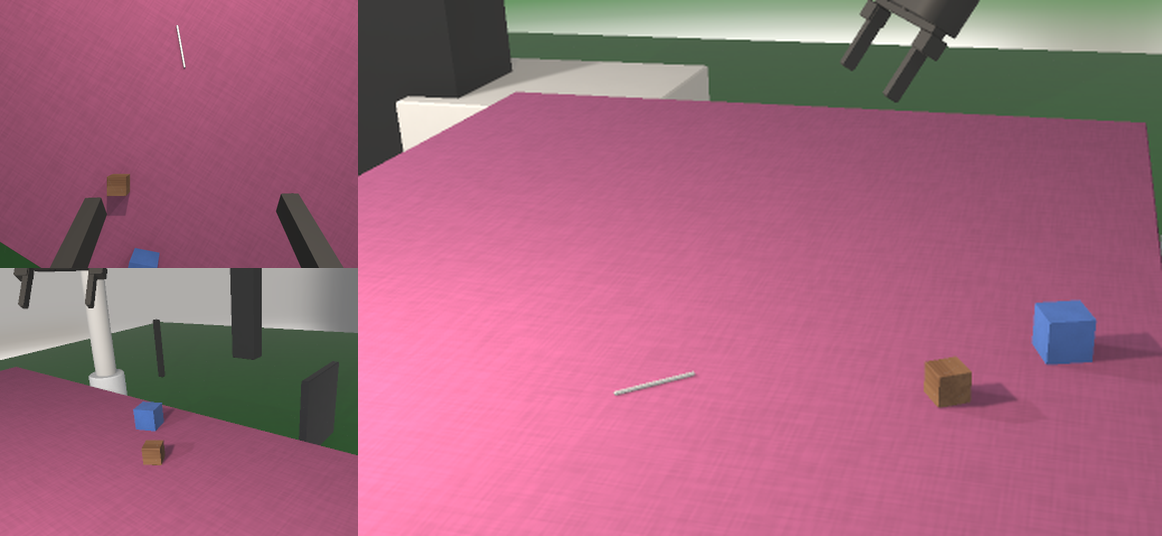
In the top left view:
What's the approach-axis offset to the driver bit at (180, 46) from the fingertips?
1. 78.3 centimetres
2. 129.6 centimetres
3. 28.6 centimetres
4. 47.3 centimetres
3
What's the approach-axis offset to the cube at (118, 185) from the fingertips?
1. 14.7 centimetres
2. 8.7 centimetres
1
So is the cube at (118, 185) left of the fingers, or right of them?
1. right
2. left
2
